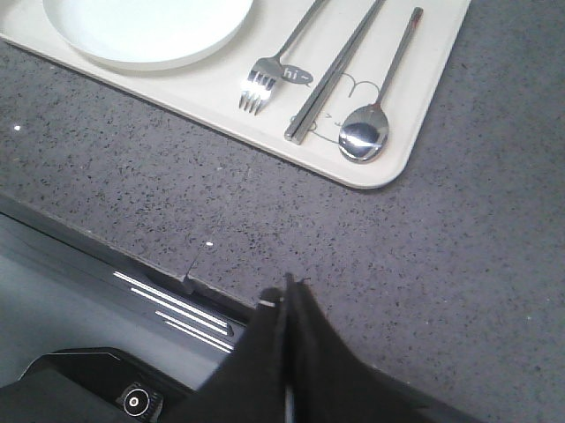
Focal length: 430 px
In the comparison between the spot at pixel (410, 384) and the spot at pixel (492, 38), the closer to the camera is the spot at pixel (410, 384).
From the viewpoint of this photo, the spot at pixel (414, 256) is 30.7 cm away.
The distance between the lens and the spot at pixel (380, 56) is 38.5 cm.
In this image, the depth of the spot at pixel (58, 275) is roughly 109.0 cm.
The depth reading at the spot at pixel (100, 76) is 35.7 cm.
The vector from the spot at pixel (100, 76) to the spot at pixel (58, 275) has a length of 88.5 cm.
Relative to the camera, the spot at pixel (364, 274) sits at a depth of 30.0 cm.
